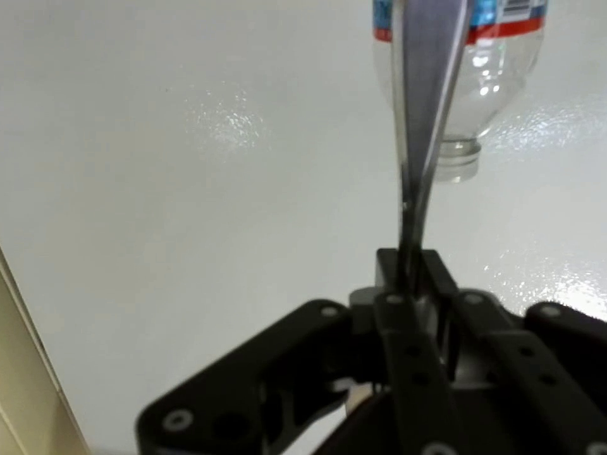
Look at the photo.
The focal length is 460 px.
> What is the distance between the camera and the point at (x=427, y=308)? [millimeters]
The distance between the lens and the point at (x=427, y=308) is 139 millimeters.
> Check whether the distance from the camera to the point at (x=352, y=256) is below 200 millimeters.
No.
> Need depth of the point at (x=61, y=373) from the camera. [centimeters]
The point at (x=61, y=373) is at a depth of 59.4 centimeters.
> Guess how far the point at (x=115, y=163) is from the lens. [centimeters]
The distance from the camera to the point at (x=115, y=163) is 42.9 centimeters.
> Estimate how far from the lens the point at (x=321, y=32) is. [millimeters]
From where the picture was taken, the point at (x=321, y=32) is about 349 millimeters away.
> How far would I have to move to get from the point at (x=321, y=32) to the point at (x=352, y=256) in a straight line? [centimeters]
The Euclidean distance from the point at (x=321, y=32) to the point at (x=352, y=256) measures 20.2 centimeters.
